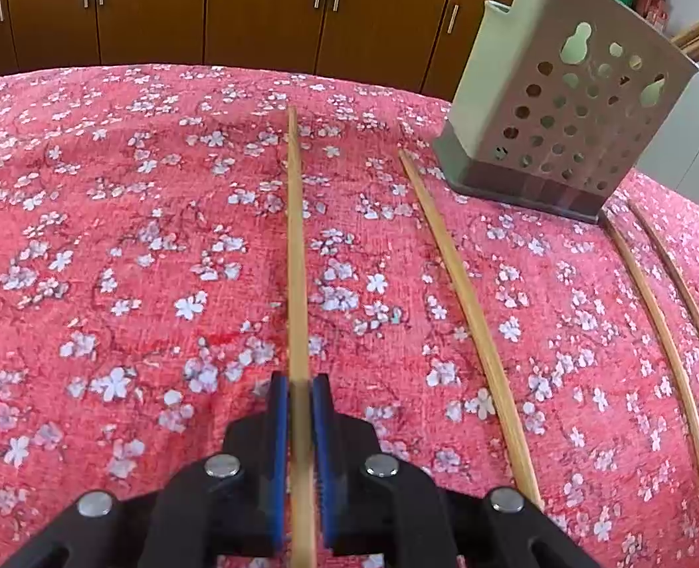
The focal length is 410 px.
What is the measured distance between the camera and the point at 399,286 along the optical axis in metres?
0.168

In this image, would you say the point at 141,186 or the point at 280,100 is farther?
the point at 280,100

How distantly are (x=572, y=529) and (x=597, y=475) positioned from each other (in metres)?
0.028

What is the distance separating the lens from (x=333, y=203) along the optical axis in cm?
19.1

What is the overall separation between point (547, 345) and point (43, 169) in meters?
0.263

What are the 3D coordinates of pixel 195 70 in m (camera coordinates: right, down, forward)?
(-0.113, -0.165, 0.266)

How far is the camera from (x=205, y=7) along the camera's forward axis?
1009 millimetres

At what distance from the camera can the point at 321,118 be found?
0.798 feet

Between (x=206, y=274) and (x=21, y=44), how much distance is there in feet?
5.225

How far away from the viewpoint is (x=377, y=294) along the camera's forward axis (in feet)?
0.530

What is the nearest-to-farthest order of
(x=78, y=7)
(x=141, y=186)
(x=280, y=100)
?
(x=141, y=186) → (x=280, y=100) → (x=78, y=7)

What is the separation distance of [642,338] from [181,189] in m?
0.259

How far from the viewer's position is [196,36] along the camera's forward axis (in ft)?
3.546

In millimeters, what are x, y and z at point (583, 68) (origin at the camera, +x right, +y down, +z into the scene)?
(126, -110, 165)

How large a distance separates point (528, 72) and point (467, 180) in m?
0.075

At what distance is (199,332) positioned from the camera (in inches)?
5.19

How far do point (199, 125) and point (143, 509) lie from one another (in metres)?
0.205

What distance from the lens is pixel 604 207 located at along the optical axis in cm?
28.1

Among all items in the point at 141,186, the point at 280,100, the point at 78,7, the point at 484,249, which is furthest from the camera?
the point at 78,7

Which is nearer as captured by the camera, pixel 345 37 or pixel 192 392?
pixel 192 392

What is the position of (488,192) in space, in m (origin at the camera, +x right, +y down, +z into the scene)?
(0.085, -0.054, 0.232)

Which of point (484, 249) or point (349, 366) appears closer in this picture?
point (349, 366)

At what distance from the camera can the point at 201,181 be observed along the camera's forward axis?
18.2cm
